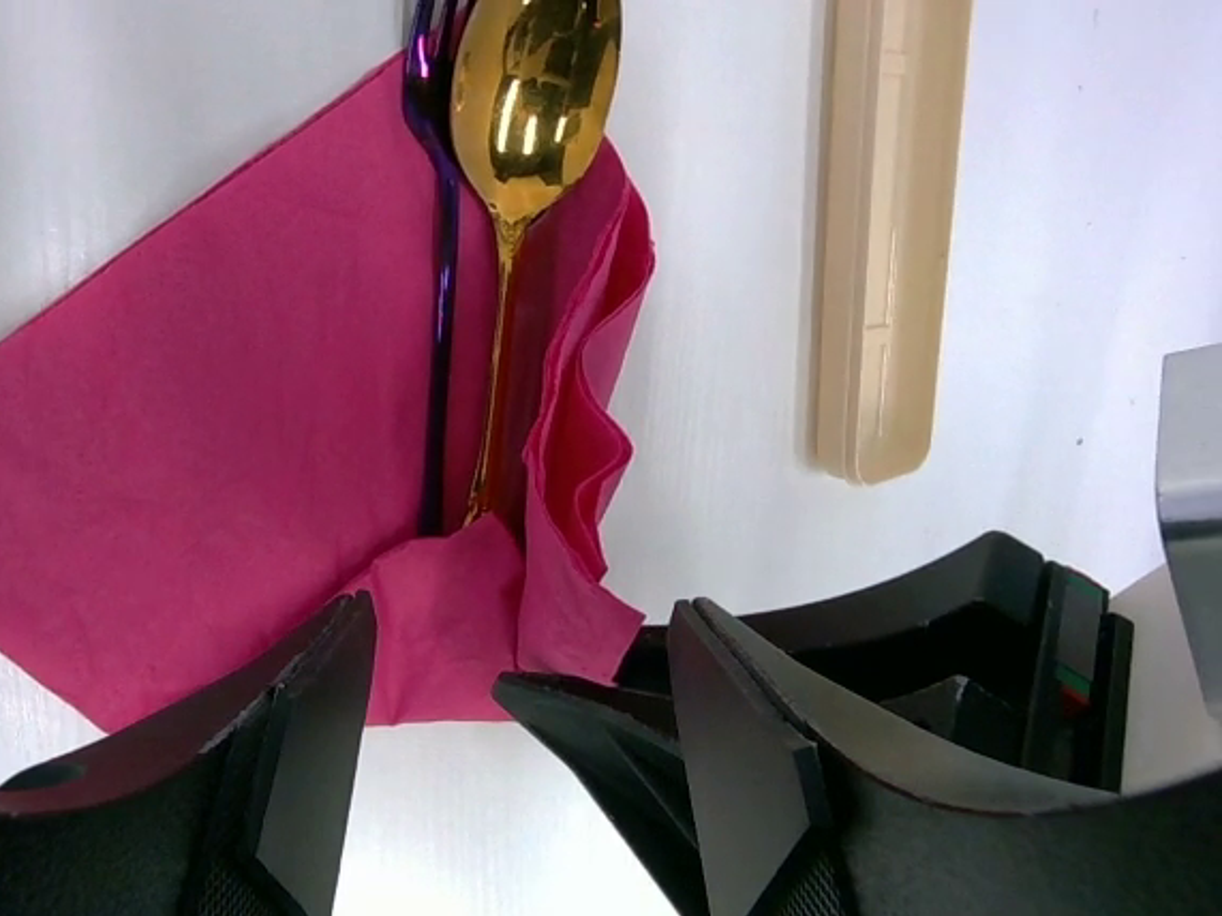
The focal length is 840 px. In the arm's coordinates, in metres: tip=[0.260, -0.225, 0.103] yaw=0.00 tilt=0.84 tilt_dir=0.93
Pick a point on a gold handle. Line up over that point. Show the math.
Gold handle: at (510, 234)
Going straight down, the gripper lands at: (333, 521)
Error right in the image ≈ 0.049 m
Error up in the image ≈ 0.074 m
Image right, in the arm's axes = (cos(yaw), sin(yaw)) = (cos(0.00), sin(0.00)) = (1.000, 0.000)
Image up, in the arm's axes = (-sin(yaw), cos(yaw)) = (0.000, 1.000)
Move = error right * image right + error up * image up = 0.049 * (1.000, 0.000) + 0.074 * (0.000, 1.000) = (0.049, 0.074) m
Goal = tip + move = (0.260, -0.225) + (0.049, 0.074) = (0.309, -0.151) m
Distance to move = sqrt(0.049^2 + 0.074^2) = 0.089 m
Already lined up (within 0.02 m)? 0.089 >= 0.02, so no
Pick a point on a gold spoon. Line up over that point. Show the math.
Gold spoon: at (533, 75)
Going straight down, the gripper lands at: (333, 521)
Error right in the image ≈ 0.040 m
Error up in the image ≈ 0.107 m
Image right, in the arm's axes = (cos(yaw), sin(yaw)) = (cos(0.00), sin(0.00)) = (1.000, 0.000)
Image up, in the arm's axes = (-sin(yaw), cos(yaw)) = (0.000, 1.000)
Move = error right * image right + error up * image up = 0.040 * (1.000, 0.000) + 0.107 * (0.000, 1.000) = (0.040, 0.107) m
Goal = tip + move = (0.260, -0.225) + (0.040, 0.107) = (0.300, -0.118) m
Distance to move = sqrt(0.040^2 + 0.107^2) = 0.114 m
Already lined up (within 0.02 m)? 0.114 >= 0.02, so no
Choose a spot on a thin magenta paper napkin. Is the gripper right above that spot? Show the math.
Thin magenta paper napkin: at (178, 461)
Going straight down, the gripper lands at: (333, 521)
Error right in the image ≈ -0.037 m
Error up in the image ≈ 0.019 m
Image right, in the arm's axes = (cos(yaw), sin(yaw)) = (cos(0.00), sin(0.00)) = (1.000, 0.000)
Image up, in the arm's axes = (-sin(yaw), cos(yaw)) = (0.000, 1.000)
Move = error right * image right + error up * image up = -0.037 * (1.000, 0.000) + 0.019 * (0.000, 1.000) = (-0.037, 0.019) m
Goal = tip + move = (0.260, -0.225) + (-0.037, 0.019) = (0.223, -0.206) m
Distance to move = sqrt((-0.037)^2 + 0.019^2) = 0.042 m
Lined up (within 0.02 m)? 0.042 >= 0.02, so no
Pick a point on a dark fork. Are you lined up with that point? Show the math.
Dark fork: at (431, 48)
Going straight down, the gripper lands at: (333, 521)
Error right in the image ≈ 0.026 m
Error up in the image ≈ 0.116 m
Image right, in the arm's axes = (cos(yaw), sin(yaw)) = (cos(0.00), sin(0.00)) = (1.000, 0.000)
Image up, in the arm's axes = (-sin(yaw), cos(yaw)) = (0.000, 1.000)
Move = error right * image right + error up * image up = 0.026 * (1.000, 0.000) + 0.116 * (0.000, 1.000) = (0.026, 0.116) m
Goal = tip + move = (0.260, -0.225) + (0.026, 0.116) = (0.286, -0.109) m
Distance to move = sqrt(0.026^2 + 0.116^2) = 0.119 m
Lined up (within 0.02 m)? 0.119 >= 0.02, so no
